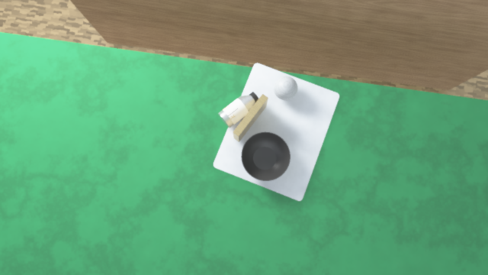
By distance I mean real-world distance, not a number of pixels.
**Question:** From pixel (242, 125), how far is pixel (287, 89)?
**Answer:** 16.2 centimeters

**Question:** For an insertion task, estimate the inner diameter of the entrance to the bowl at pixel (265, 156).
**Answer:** 12.7 centimeters

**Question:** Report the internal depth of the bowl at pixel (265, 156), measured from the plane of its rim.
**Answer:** 4.6 centimeters

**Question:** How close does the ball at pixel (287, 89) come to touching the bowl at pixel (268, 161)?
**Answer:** 10.2 centimeters

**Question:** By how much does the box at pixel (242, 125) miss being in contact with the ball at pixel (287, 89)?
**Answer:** 3.6 centimeters

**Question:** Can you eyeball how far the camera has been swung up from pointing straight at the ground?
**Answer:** 10 degrees

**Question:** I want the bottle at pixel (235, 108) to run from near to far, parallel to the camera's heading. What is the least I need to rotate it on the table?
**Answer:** 51 degrees

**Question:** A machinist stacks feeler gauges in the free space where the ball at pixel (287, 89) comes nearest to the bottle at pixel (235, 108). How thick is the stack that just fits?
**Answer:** 4.7 centimeters

